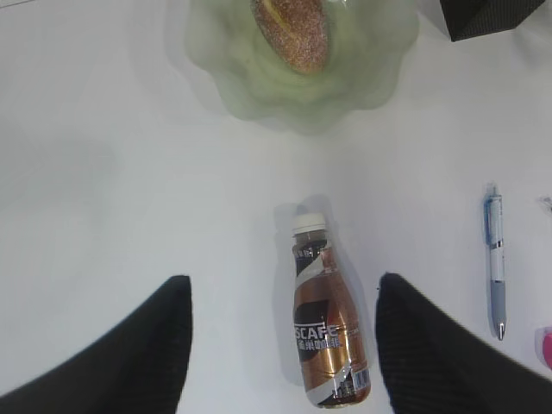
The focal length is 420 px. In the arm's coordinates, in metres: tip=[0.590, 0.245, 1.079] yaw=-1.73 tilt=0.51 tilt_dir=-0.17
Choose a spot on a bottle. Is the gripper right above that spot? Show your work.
Bottle: at (330, 344)
Spot straight below the gripper: (276, 269)
Gap right in the image ~ 0.046 m
Gap up in the image ~ -0.059 m
Image right, in the arm's axes = (cos(yaw), sin(yaw)) = (cos(-1.73), sin(-1.73)) = (-0.159, -0.987)
Image up, in the arm's axes = (-sin(yaw), cos(yaw)) = (0.987, -0.159)
Move = gap right * image right + gap up * image up = 0.046 * (-0.159, -0.987) + (-0.059) * (0.987, -0.159) = (-0.066, -0.036) m
Goal = tip + move = (0.590, 0.245) + (-0.066, -0.036) = (0.524, 0.209) m
Length of the move = sqrt((-0.066)**2 + (-0.036)**2) = 0.075 m
Lined up (within 0.02 m)? 0.075 >= 0.02, so no
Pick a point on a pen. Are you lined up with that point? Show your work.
Pen: at (493, 206)
Spot straight below the gripper: (276, 269)
Gap right in the image ~ 0.213 m
Gap up in the image ~ 0.065 m
Image right, in the arm's axes = (cos(yaw), sin(yaw)) = (cos(-1.73), sin(-1.73)) = (-0.159, -0.987)
Image up, in the arm's axes = (-sin(yaw), cos(yaw)) = (0.987, -0.159)
Move = gap right * image right + gap up * image up = 0.213 * (-0.159, -0.987) + 0.065 * (0.987, -0.159) = (0.030, -0.221) m
Goal = tip + move = (0.590, 0.245) + (0.030, -0.221) = (0.620, 0.024) m
Length of the move = sqrt(0.030**2 + (-0.221)**2) = 0.223 m
Lined up (within 0.02 m)? 0.223 >= 0.02, so no
